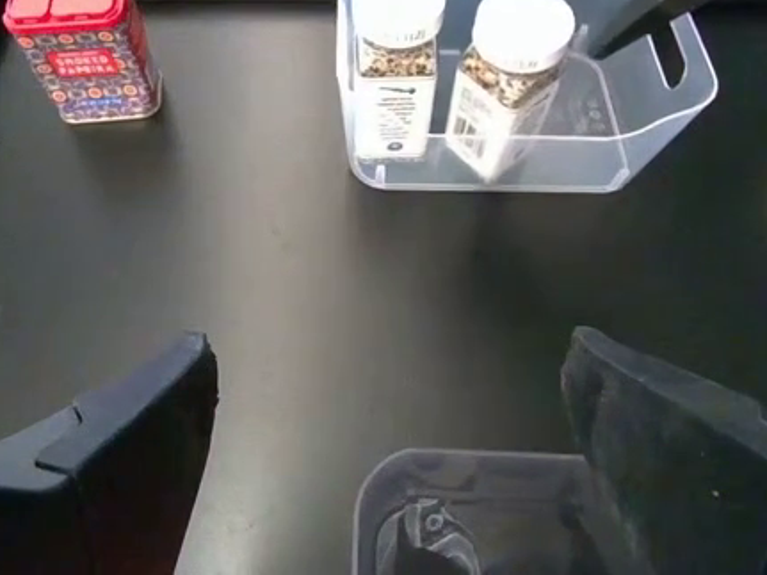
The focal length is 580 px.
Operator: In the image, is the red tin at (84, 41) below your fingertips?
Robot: No.
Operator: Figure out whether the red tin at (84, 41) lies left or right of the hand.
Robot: Confirmed: left.
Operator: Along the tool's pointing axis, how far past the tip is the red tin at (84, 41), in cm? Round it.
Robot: About 26 cm, forward only.
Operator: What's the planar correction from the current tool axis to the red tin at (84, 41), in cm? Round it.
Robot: Move 16 cm left and 6 cm up.
